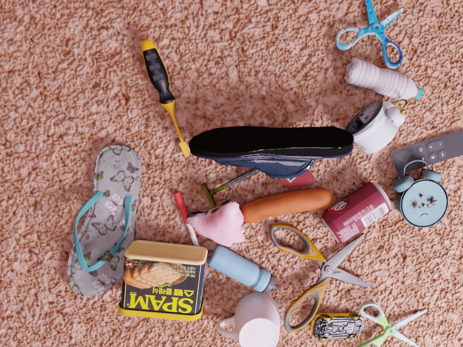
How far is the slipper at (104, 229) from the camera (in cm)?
73.4
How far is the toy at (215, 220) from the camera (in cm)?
75.4
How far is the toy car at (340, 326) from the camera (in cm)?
82.6
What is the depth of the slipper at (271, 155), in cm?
72.5
